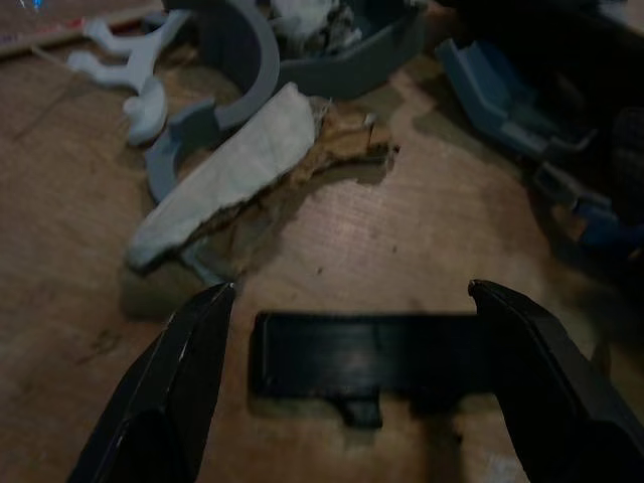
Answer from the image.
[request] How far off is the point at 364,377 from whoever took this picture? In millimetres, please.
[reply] 121
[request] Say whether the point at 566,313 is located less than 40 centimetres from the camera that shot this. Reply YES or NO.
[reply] YES.
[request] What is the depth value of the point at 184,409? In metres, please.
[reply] 0.072
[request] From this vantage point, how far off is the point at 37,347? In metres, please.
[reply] 0.119
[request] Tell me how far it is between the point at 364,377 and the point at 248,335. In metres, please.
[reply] 0.038
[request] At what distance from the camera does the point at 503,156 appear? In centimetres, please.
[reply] 19.8
